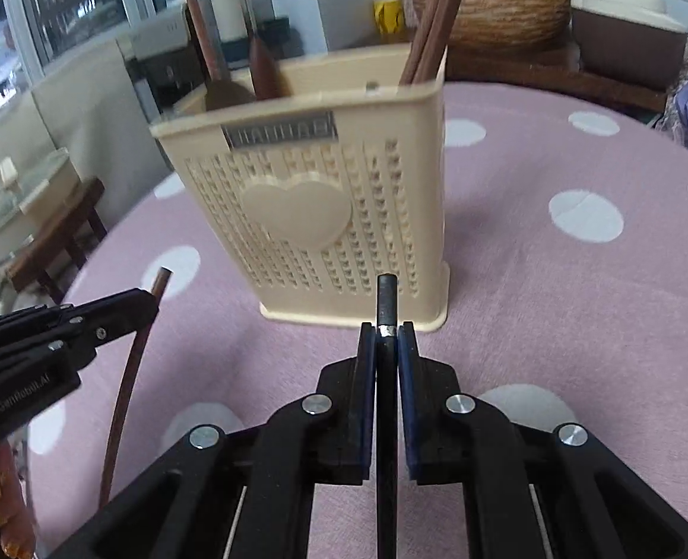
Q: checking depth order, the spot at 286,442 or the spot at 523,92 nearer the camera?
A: The spot at 286,442.
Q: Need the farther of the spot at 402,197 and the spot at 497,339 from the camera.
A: The spot at 497,339.
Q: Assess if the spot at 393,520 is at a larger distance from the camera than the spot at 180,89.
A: Nope.
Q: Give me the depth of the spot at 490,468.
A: 5.5 centimetres.
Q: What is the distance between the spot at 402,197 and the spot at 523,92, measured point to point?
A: 43.4 centimetres.
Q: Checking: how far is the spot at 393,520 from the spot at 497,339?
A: 14.2 centimetres.
